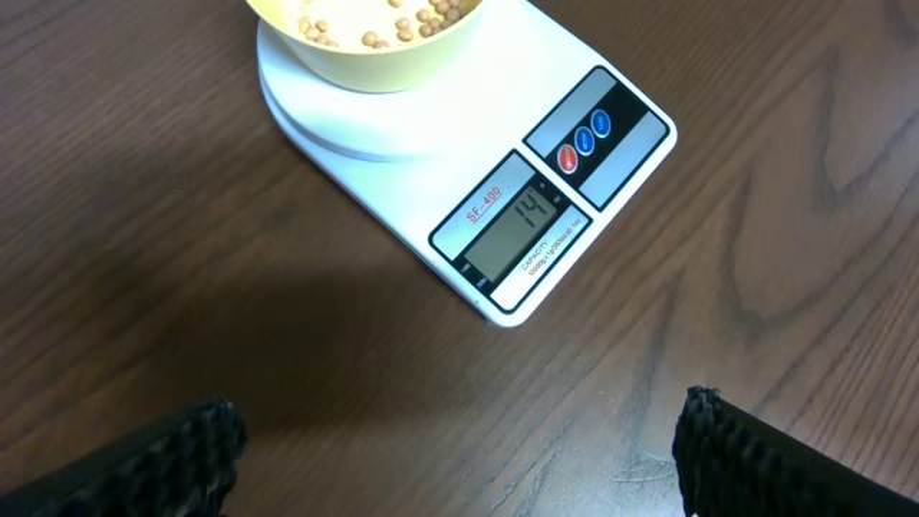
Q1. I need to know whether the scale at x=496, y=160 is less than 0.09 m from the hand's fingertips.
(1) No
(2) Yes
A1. 1

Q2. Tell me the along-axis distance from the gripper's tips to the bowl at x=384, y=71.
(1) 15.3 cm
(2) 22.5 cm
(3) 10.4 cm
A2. 1

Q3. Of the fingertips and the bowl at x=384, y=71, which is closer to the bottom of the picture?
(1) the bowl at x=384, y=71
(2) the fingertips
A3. 2

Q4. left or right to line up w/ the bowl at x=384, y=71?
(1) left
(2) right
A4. 1

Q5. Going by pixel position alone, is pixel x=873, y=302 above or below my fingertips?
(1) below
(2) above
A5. 2

